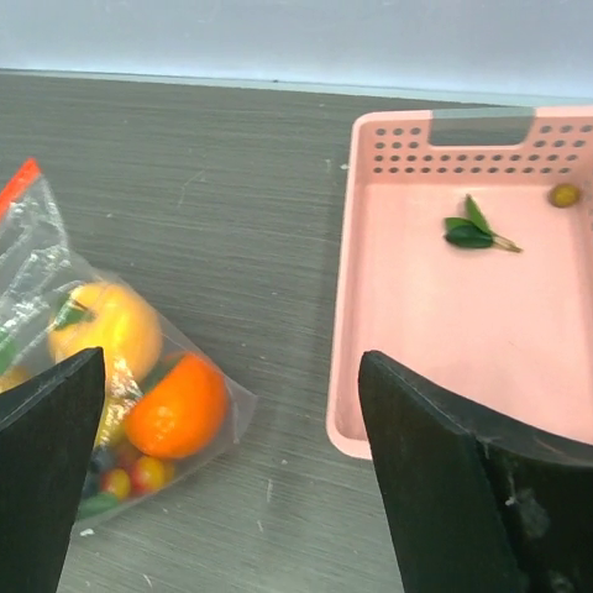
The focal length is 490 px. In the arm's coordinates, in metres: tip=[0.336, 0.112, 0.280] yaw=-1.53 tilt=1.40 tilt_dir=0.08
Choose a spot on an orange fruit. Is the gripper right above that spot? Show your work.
Orange fruit: at (173, 423)
Going straight down, the gripper lands at: (299, 493)
Gap right in the picture: about -0.073 m
Gap up in the picture: about 0.031 m
Picture right, in the arm's axes = (cos(yaw), sin(yaw)) = (cos(-1.53), sin(-1.53)) = (0.041, -0.999)
Picture up, in the arm's axes = (-sin(yaw), cos(yaw)) = (0.999, 0.041)
Move = gap right * picture right + gap up * picture up = -0.073 * (0.041, -0.999) + 0.031 * (0.999, 0.041) = (0.028, 0.074) m
Goal = tip + move = (0.336, 0.112) + (0.028, 0.074) = (0.364, 0.186) m
Length of the move = sqrt(0.028^2 + 0.074^2) = 0.079 m
Lined up (within 0.02 m)? 0.079 >= 0.02, so no
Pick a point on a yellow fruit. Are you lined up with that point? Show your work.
Yellow fruit: at (566, 194)
Going straight down, the gripper lands at: (299, 493)
Gap right in the picture: about 0.255 m
Gap up in the picture: about 0.239 m
Picture right, in the arm's axes = (cos(yaw), sin(yaw)) = (cos(-1.53), sin(-1.53)) = (0.041, -0.999)
Picture up, in the arm's axes = (-sin(yaw), cos(yaw)) = (0.999, 0.041)
Move = gap right * picture right + gap up * picture up = 0.255 * (0.041, -0.999) + 0.239 * (0.999, 0.041) = (0.249, -0.245) m
Goal = tip + move = (0.336, 0.112) + (0.249, -0.245) = (0.585, -0.133) m
Length of the move = sqrt(0.249^2 + (-0.245)^2) = 0.349 m
Lined up (within 0.02 m)? 0.349 >= 0.02, so no
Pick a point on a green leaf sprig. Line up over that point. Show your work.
Green leaf sprig: at (470, 234)
Going straight down, the gripper lands at: (299, 493)
Gap right in the picture: about 0.169 m
Gap up in the picture: about 0.212 m
Picture right, in the arm's axes = (cos(yaw), sin(yaw)) = (cos(-1.53), sin(-1.53)) = (0.041, -0.999)
Picture up, in the arm's axes = (-sin(yaw), cos(yaw)) = (0.999, 0.041)
Move = gap right * picture right + gap up * picture up = 0.169 * (0.041, -0.999) + 0.212 * (0.999, 0.041) = (0.219, -0.160) m
Goal = tip + move = (0.336, 0.112) + (0.219, -0.160) = (0.555, -0.048) m
Length of the move = sqrt(0.219^2 + (-0.160)^2) = 0.271 m
Lined up already (within 0.02 m)? 0.271 >= 0.02, so no
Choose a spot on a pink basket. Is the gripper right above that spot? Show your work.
Pink basket: at (530, 332)
Going straight down, the gripper lands at: (299, 493)
Gap right in the picture: about 0.197 m
Gap up in the picture: about 0.116 m
Picture right, in the arm's axes = (cos(yaw), sin(yaw)) = (cos(-1.53), sin(-1.53)) = (0.041, -0.999)
Picture up, in the arm's axes = (-sin(yaw), cos(yaw)) = (0.999, 0.041)
Move = gap right * picture right + gap up * picture up = 0.197 * (0.041, -0.999) + 0.116 * (0.999, 0.041) = (0.124, -0.192) m
Goal = tip + move = (0.336, 0.112) + (0.124, -0.192) = (0.460, -0.080) m
Length of the move = sqrt(0.124^2 + (-0.192)^2) = 0.229 m
Lined up (within 0.02 m)? 0.229 >= 0.02, so no
